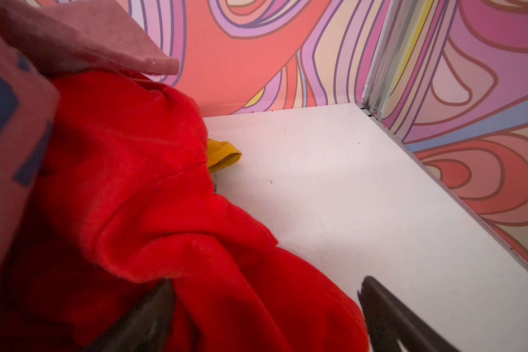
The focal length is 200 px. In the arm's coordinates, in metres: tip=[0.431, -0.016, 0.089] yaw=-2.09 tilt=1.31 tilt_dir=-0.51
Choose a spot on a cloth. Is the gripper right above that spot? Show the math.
Cloth: pixel (127, 220)
Going straight down, the gripper lands at: (263, 300)
Gap right in the image ≈ -0.052 m
Gap up in the image ≈ 0.011 m
Image right, in the arm's axes = (cos(yaw), sin(yaw)) = (cos(-2.09), sin(-2.09)) = (-0.496, -0.868)
Image up, in the arm's axes = (-sin(yaw), cos(yaw)) = (0.868, -0.496)
Move = gap right · image right + gap up · image up = -0.052 · (-0.496, -0.868) + 0.011 · (0.868, -0.496) = (0.035, 0.040) m
Goal = tip + move = (0.431, -0.016) + (0.035, 0.040) = (0.466, 0.024) m
Distance to move = √(0.035² + 0.040²) = 0.053 m
Lined up (within 0.02 m)? 0.053 ≥ 0.02, so no
